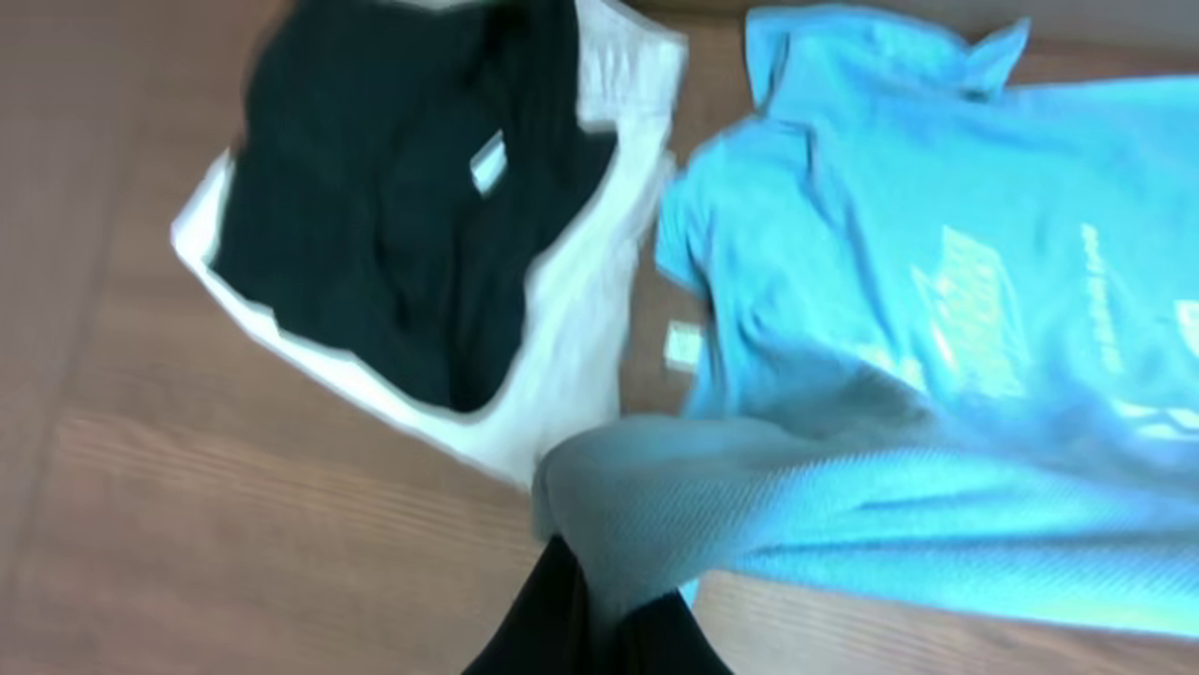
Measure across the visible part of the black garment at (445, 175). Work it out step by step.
Real size: about 20.5 cm
Edge pixels: (251, 81), (559, 231)
Apparent size = sqrt((559 - 251)^2 + (231 - 81)^2) = 343 px
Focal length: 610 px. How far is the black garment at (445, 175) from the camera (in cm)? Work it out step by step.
Distance = focal length * real size / apparent size = 610 * 20.5 / 343 = 36.5 cm
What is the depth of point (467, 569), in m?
0.420
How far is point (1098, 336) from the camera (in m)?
0.368
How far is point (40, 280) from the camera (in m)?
0.503
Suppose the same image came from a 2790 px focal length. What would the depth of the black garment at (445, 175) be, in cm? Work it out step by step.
Distance = focal length * real size / apparent size = 2790 * 20.5 / 343 = 166.7 cm
